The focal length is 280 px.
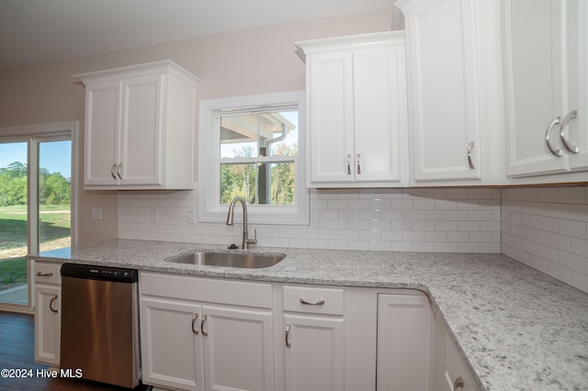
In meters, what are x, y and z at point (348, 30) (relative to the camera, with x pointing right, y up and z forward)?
(0.43, 1.29, 2.19)

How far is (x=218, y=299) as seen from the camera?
64.9 inches

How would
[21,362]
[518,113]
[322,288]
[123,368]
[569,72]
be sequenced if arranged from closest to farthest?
[569,72] < [518,113] < [322,288] < [123,368] < [21,362]

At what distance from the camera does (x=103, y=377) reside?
1838 mm

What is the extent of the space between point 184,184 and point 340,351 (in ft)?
5.76

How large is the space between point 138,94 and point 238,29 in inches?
39.6

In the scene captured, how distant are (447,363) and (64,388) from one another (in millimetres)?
2402

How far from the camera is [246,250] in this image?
87.2 inches

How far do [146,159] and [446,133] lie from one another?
2.10 metres

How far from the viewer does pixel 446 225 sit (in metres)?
2.01

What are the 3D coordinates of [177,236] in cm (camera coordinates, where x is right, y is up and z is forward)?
(-106, -37, 256)

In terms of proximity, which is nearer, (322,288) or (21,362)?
(322,288)

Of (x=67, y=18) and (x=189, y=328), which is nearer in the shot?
(x=189, y=328)

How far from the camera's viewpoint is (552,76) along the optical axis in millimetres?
927

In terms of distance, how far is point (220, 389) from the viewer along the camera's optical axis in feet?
5.44

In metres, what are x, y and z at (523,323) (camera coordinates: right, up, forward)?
(0.78, -0.44, 0.96)

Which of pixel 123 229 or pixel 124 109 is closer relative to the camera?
pixel 124 109

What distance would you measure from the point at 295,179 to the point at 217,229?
0.82 metres

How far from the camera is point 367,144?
5.91ft

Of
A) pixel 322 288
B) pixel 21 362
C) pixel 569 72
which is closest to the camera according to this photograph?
pixel 569 72

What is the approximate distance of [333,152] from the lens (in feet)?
6.08

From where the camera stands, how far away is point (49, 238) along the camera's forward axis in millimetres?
3096

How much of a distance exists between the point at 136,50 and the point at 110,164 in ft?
4.04
